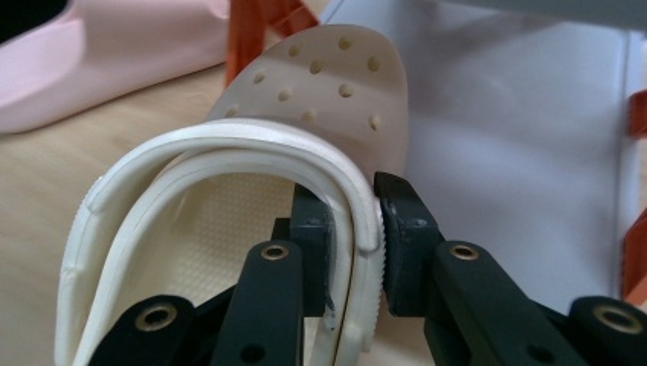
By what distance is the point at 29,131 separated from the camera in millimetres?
264

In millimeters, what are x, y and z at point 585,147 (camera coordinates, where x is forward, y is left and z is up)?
(203, -162, 22)

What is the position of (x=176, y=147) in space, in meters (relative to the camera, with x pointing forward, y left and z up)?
(0.082, 0.036, 0.009)

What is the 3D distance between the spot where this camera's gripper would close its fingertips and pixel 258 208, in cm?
5.2

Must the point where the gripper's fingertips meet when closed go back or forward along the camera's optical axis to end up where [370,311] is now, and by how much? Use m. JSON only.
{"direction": "back", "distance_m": 0.027}

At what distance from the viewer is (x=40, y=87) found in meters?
0.246

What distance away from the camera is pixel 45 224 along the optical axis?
22.1 centimetres

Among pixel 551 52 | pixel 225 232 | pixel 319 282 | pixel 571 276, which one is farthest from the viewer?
pixel 551 52

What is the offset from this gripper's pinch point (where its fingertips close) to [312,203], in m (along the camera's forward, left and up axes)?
(-0.027, 0.012, 0.001)

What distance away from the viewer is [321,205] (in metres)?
0.085

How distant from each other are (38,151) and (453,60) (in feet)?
1.062

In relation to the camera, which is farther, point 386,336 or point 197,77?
point 197,77

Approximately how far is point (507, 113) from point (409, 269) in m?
0.188

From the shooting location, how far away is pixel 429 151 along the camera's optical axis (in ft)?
0.695

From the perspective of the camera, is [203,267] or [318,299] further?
[203,267]

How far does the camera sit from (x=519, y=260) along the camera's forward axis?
0.570 feet

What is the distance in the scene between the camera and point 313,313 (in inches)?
3.13

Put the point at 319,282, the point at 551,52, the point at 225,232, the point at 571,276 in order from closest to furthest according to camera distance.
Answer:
1. the point at 319,282
2. the point at 225,232
3. the point at 571,276
4. the point at 551,52

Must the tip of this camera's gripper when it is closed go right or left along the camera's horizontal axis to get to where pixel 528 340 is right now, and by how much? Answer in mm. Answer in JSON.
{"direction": "right", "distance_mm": 21}

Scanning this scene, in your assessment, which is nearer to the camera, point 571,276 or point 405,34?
point 571,276

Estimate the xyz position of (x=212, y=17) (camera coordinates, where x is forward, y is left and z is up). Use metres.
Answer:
(0.249, 0.083, 0.125)

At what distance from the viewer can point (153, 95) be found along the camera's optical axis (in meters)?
0.272

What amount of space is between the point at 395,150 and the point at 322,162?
0.204 ft

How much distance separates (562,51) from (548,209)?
0.137 meters

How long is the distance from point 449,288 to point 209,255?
0.113 meters

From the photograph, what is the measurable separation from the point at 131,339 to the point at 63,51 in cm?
30.9

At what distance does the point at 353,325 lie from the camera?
0.280ft
